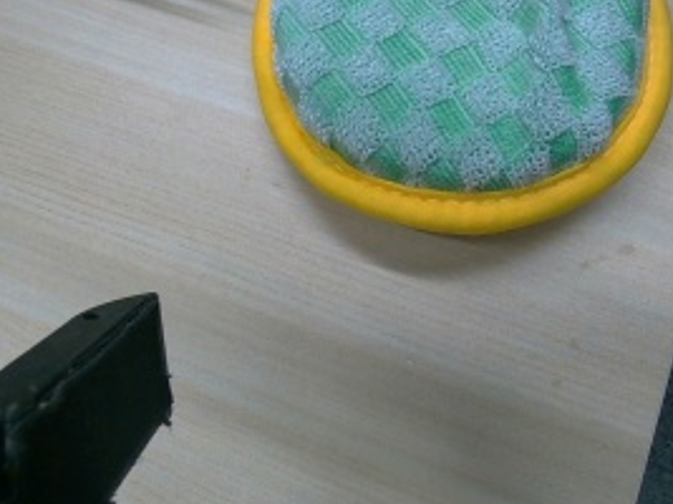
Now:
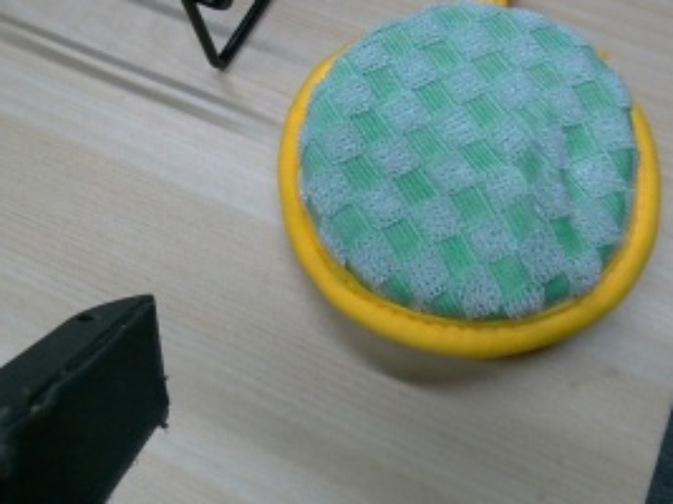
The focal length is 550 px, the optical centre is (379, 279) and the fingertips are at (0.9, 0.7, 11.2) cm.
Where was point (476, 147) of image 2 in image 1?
[466, 5]
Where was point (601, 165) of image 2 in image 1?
[606, 11]
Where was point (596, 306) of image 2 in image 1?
[607, 169]
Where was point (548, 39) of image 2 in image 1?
out of view
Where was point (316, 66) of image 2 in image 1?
out of view
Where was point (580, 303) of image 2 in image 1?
[590, 167]
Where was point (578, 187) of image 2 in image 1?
[581, 39]
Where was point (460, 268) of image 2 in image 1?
[454, 132]
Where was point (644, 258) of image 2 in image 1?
[658, 116]
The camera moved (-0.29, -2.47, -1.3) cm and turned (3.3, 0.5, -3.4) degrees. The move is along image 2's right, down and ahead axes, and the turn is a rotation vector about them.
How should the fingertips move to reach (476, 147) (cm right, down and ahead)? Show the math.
Same point in image 1: (466, 5)
Lens distortion: small
With the camera's turn undone = (466, 5) rotated by (-3.3, -0.5, 3.4) degrees = (474, 49)
Parallax in y = 49 - 147 = -98 px
Pixels from centre = 49 - 279 = -230 px
Depth = (focal length * move down - pixels from centre * move ahead) / parallax = (550 * (-2.47) - (-230) * (-1.3)) / (-98) = (-1358.5 - 299) / (-98) = -1657.5 / (-98) = 16.9 cm
Right of the camera = (x - centre x) * depth / focal length = (476 - 379) * 16.9 / 550 = 3.0 cm
Down from the camera = (y - centre y) * depth / focal length = (147 - 279) * 16.9 / 550 = -4.1 cm
Offset = (right, down, depth) - fingertips = (3.0, -4.1, 16.9) - (0.9, 0.7, 11.2) = (2.1, -4.8, 5.7) cm
Is that point where the fingertips would close? no
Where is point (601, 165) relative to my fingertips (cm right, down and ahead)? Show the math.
Same point in image 1: (606, 11)
Lens distortion: small
With the camera's turn undone = (606, 11) rotated by (-3.3, -0.5, 3.4) degrees = (609, 63)
Parallax in y = 63 - 165 = -102 px
Pixels from centre = 63 - 279 = -216 px
Depth = (focal length * move down - pixels from centre * move ahead) / parallax = (550 * (-2.47) - (-216) * (-1.3)) / (-102) = (-1358.5 - 280.8) / (-102) = -1639.3 / (-102) = 16.1 cm
Right of the camera = (x - centre x) * depth / focal length = (601 - 379) * 16.1 / 550 = 6.5 cm
Down from the camera = (y - centre y) * depth / focal length = (165 - 279) * 16.1 / 550 = -3.3 cm
Offset = (right, down, depth) - fingertips = (6.5, -3.3, 16.1) - (0.9, 0.7, 11.2) = (5.6, -4.0, 4.9) cm
Is that point where the fingertips would close? no
